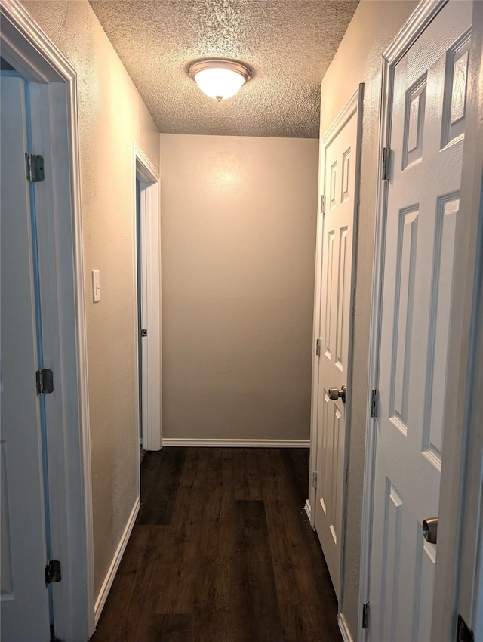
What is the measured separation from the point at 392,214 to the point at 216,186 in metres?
2.33

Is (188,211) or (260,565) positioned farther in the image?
(188,211)

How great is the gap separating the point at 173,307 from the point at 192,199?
0.87 meters

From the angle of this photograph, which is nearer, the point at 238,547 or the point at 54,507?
the point at 54,507

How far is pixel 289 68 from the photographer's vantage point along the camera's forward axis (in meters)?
2.20

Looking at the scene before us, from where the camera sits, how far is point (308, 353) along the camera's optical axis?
3586 mm

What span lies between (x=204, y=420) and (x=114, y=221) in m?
2.06

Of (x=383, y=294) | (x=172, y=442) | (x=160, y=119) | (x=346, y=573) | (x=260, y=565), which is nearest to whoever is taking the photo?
(x=383, y=294)

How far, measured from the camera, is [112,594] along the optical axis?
6.38ft

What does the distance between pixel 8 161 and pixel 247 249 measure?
7.31ft

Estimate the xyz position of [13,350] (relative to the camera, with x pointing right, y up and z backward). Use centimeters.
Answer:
(-79, -10, -148)

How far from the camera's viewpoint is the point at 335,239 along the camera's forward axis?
209 centimetres

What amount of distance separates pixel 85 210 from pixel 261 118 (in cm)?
182

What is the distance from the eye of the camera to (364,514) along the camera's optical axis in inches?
58.4

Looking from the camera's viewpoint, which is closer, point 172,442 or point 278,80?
point 278,80

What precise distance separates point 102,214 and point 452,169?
4.64 feet

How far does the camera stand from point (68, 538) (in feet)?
5.31

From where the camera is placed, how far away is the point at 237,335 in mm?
3549

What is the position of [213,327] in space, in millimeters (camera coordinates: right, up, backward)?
(-232, -53, -3537)

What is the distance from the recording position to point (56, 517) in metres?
1.61

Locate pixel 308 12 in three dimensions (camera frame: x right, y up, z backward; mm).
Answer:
(264, 1218, -1701)

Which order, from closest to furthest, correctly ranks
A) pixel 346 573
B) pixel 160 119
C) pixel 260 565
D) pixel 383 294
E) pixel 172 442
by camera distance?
pixel 383 294 < pixel 346 573 < pixel 260 565 < pixel 160 119 < pixel 172 442

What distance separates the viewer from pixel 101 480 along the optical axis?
6.19ft
